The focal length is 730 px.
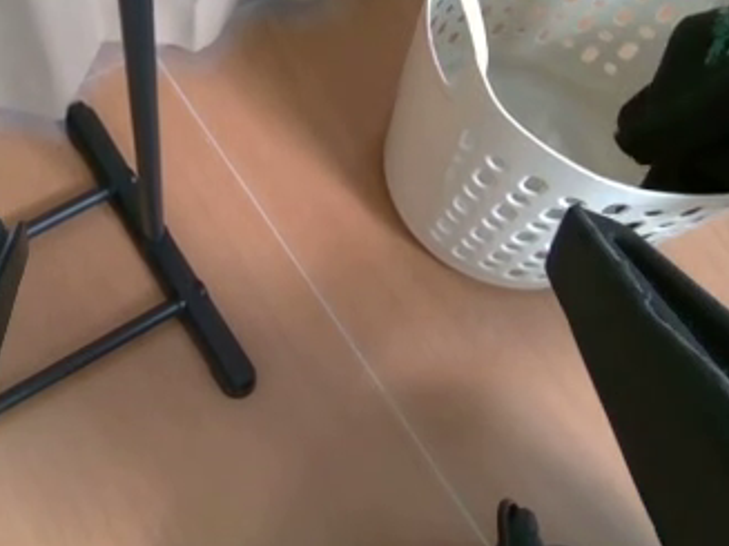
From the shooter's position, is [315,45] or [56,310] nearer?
[56,310]

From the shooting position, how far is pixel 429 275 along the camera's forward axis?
0.906 meters

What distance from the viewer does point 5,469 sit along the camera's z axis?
71.4 centimetres

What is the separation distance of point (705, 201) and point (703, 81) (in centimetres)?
11.8

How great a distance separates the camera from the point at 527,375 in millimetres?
888

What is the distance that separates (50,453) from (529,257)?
538 mm

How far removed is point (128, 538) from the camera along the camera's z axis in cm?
72.2

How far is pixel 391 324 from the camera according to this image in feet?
2.861

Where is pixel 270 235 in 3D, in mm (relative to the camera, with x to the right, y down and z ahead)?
(-115, -47, 877)

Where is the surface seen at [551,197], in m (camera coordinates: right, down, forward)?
(0.151, -0.064, 0.644)

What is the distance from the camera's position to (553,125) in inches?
39.63

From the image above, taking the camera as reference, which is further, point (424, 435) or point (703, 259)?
point (703, 259)

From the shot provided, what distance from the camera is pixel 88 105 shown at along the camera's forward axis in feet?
2.850

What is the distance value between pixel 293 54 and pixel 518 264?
0.415 metres

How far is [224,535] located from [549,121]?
0.660m

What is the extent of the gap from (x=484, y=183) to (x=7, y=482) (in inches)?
22.11

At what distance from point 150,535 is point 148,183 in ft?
1.188

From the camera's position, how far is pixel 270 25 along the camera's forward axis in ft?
3.232

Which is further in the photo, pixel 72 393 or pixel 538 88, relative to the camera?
pixel 538 88

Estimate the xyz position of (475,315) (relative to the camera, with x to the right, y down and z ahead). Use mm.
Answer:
(126, 49, 900)

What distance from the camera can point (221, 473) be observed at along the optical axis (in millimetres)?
768
